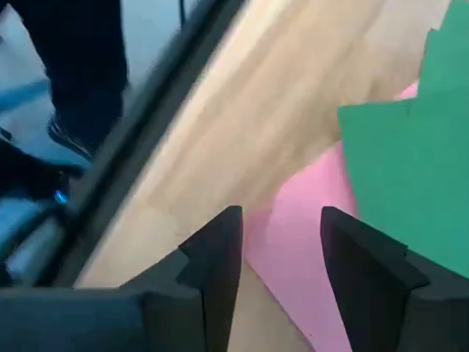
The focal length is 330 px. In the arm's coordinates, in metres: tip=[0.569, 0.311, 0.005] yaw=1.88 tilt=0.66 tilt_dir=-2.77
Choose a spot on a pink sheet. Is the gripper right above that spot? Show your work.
Pink sheet: at (302, 261)
Spot straight below the gripper: (285, 229)
Gap right in the image ≈ 0.005 m
Gap up in the image ≈ -0.010 m
Image right, in the arm's axes = (cos(yaw), sin(yaw)) = (cos(1.88), sin(1.88)) = (-0.304, 0.953)
Image up, in the arm's axes = (-sin(yaw), cos(yaw)) = (-0.953, -0.304)
Move = gap right * image right + gap up * image up = 0.005 * (-0.304, 0.953) + (-0.010) * (-0.953, -0.304) = (0.008, 0.008) m
Goal = tip + move = (0.569, 0.311) + (0.008, 0.008) = (0.577, 0.319) m
Length of the move = sqrt(0.008^2 + 0.008^2) = 0.011 m
Lined up (within 0.02 m)? 0.011 < 0.02, so yes
